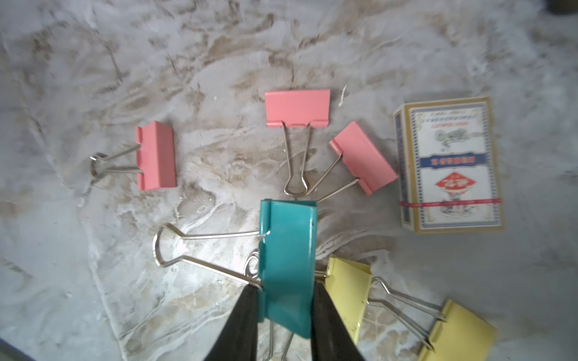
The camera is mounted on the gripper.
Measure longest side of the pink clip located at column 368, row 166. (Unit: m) 0.049 m
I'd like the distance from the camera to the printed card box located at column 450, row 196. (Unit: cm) 14.2 cm
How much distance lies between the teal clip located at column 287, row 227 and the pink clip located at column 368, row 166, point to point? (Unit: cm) 9.6 cm
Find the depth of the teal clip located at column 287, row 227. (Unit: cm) 8.5 cm
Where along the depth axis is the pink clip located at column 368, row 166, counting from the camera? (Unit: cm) 15.3 cm
